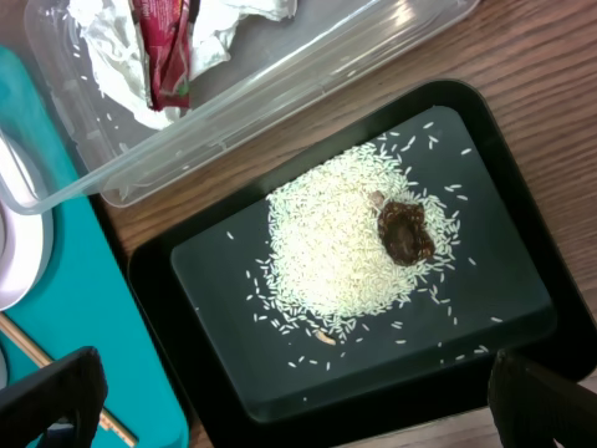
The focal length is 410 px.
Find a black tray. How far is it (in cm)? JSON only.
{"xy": [266, 403], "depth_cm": 33.3}
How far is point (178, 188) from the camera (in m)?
0.33
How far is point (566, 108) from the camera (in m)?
0.24
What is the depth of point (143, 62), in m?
0.27
